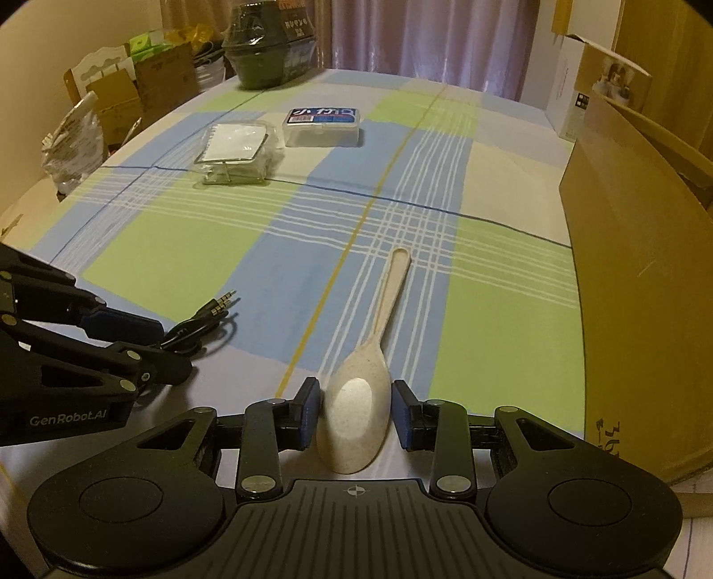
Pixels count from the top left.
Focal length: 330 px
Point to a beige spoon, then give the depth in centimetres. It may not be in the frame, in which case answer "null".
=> [360, 401], 13 cm
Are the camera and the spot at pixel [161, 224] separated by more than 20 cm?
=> Yep
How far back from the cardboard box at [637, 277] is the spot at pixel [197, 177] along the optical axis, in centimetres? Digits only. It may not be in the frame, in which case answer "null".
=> 17
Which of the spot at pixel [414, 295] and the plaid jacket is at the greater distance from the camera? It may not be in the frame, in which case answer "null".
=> null
